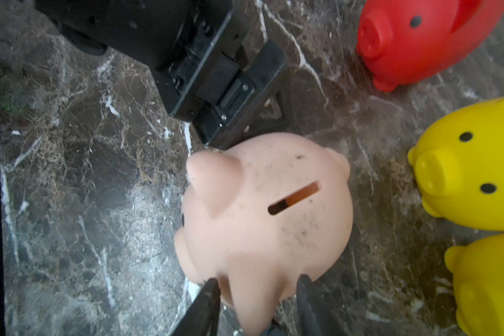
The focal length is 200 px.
**Question:** how far the red pig at (416, 36) from gripper fingers
Answer in a sentence.
**Answer:** The distance from the fingertips to the red pig at (416, 36) is 8.7 in.

**Question:** how far the pale pink piggy bank at (267, 205) from gripper fingers
Answer in a sentence.
**Answer:** The distance from the fingertips to the pale pink piggy bank at (267, 205) is 1.5 in.

